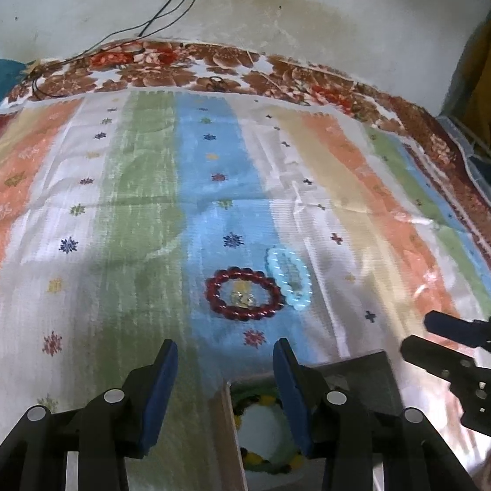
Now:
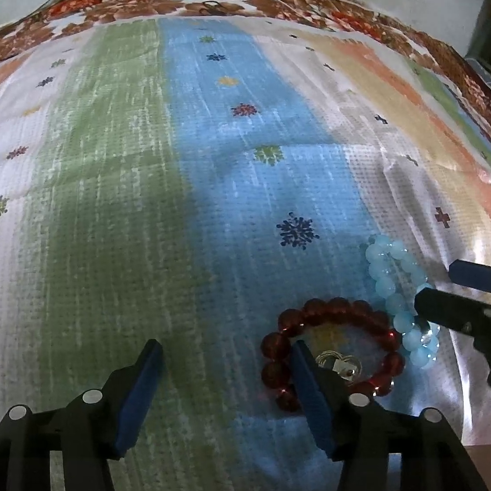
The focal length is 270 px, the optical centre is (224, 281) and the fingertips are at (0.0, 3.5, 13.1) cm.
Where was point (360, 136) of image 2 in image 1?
[284, 193]
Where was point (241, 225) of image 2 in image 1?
[206, 235]
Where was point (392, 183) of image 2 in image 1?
[298, 219]
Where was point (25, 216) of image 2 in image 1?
[97, 217]
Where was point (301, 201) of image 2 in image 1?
[237, 227]
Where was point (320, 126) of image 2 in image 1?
[261, 188]
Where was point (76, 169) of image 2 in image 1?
[125, 198]
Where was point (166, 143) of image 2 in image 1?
[174, 193]
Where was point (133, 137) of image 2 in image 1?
[157, 187]
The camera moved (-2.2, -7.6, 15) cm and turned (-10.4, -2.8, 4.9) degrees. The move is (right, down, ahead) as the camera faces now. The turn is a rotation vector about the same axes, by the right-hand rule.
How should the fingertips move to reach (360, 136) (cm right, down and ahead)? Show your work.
Same point in image 1: (284, 193)
Lens distortion: too large to triangulate
Depth ~ 18.2 cm
Right of the camera ~ 11.4 cm
Down from the camera ~ -12.2 cm
From the fingertips = (right, down, depth) - fingertips = (11.4, -12.2, 18.2) - (0.0, 3.5, 13.1) = (11.4, -15.7, 5.1) cm
Between the fingers? no
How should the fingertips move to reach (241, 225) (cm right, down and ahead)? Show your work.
Same point in image 1: (206, 235)
Lens distortion: small
Without the rotation = (206, 235) rotated by (10.4, 2.8, -4.9) degrees = (212, 184)
Parallax in y = 184 - 225 = -41 px
Pixels from centre = 184 - 281 = -97 px
Depth = (focal length * move down - pixels from centre * move ahead) / parallax = (270 * (-7.6) - (-97) * 15) / (-41) = (-2052 - (-1455)) / (-41) = -597 / (-41) = 14.6 cm
Right of the camera = (x - centre x) * depth / focal length = (241 - 224) * 14.6 / 270 = 0.9 cm
Down from the camera = (y - centre y) * depth / focal length = (225 - 281) * 14.6 / 270 = -3.0 cm
From the fingertips = (right, down, depth) - fingertips = (0.9, -3.0, 14.6) - (0.0, 3.5, 13.1) = (0.9, -6.5, 1.5) cm
Between the fingers? no
